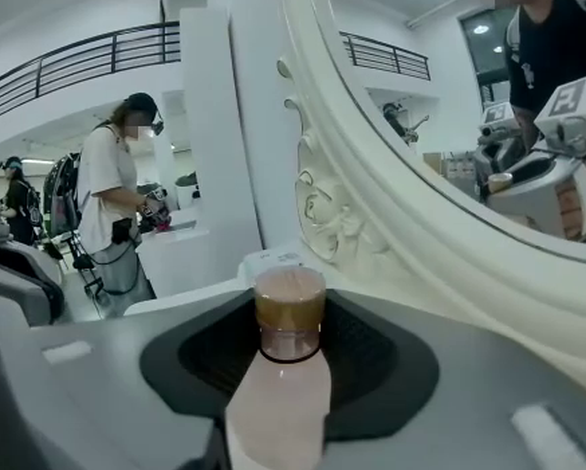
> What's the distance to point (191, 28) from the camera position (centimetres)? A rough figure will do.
61 centimetres.
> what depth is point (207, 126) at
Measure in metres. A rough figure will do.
0.80 metres.
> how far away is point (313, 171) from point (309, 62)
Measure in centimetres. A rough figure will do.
14 centimetres.
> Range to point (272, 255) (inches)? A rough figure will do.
15 inches.
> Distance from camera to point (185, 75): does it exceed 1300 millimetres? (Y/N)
N.
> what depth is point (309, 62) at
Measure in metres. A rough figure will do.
0.18 metres.
